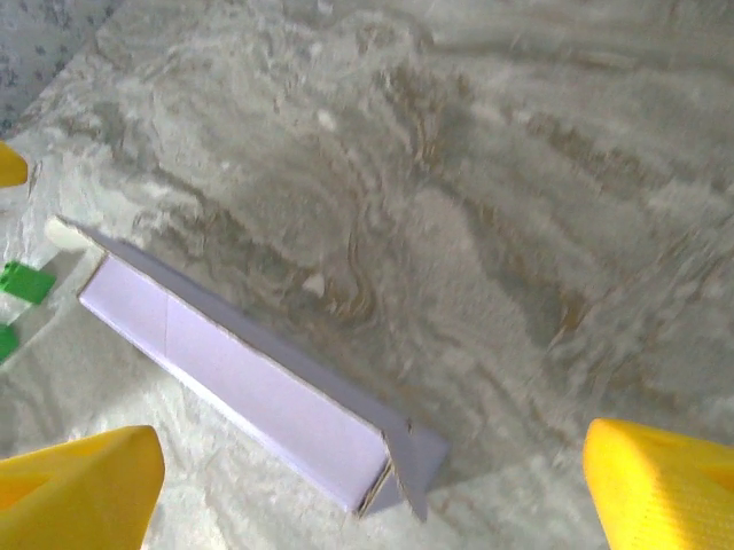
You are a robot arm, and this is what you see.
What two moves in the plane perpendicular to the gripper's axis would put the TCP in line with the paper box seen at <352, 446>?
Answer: 0.007 m to the left; 0.067 m down
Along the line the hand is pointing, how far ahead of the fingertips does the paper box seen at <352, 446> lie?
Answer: Approx. 0.064 m
